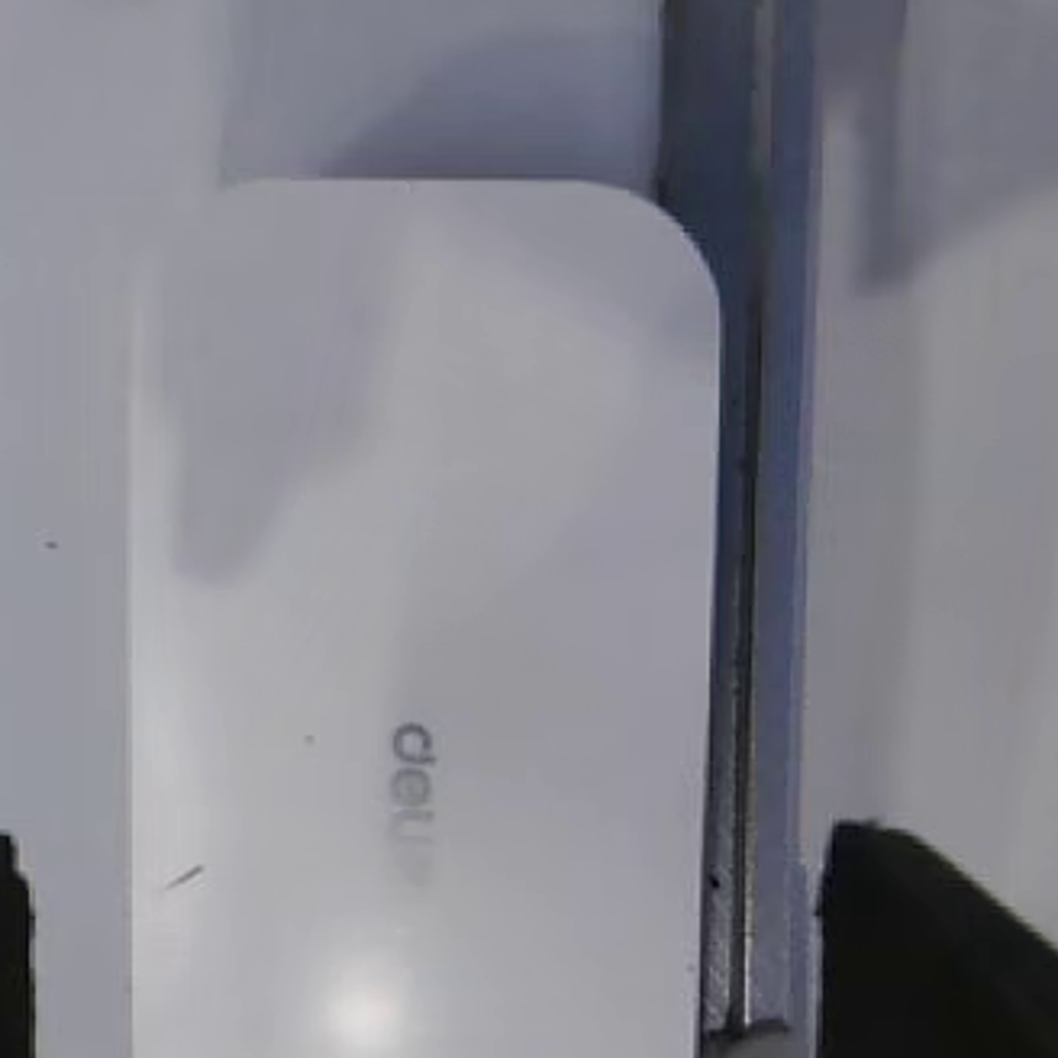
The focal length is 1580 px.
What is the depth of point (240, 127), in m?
0.19
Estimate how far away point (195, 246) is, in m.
0.17
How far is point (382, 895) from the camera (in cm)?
17.3
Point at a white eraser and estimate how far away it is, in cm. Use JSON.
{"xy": [427, 417], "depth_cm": 17.0}
